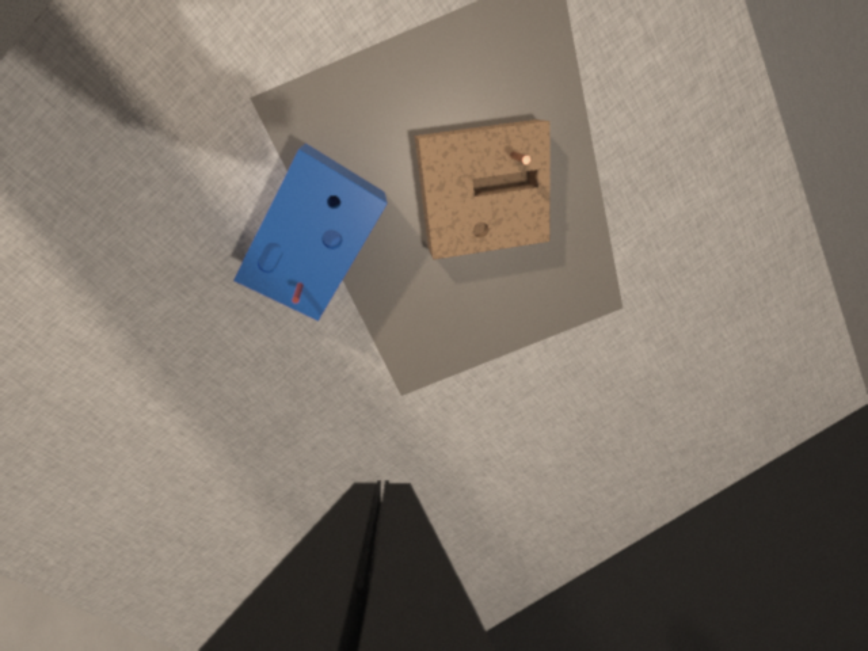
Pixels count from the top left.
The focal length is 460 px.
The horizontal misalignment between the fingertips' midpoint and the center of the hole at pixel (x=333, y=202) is 3.0 cm.
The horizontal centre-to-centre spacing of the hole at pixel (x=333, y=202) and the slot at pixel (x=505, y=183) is 14.4 cm.
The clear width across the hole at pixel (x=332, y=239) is 1.6 cm.
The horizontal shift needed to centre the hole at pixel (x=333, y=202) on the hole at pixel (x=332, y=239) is 3.0 cm.
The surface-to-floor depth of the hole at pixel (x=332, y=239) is 0.7 cm.
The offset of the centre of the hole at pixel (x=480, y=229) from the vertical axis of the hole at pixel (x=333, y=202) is 12.8 cm.
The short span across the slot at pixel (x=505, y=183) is 1.5 cm.
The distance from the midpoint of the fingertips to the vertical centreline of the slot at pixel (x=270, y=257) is 8.3 cm.
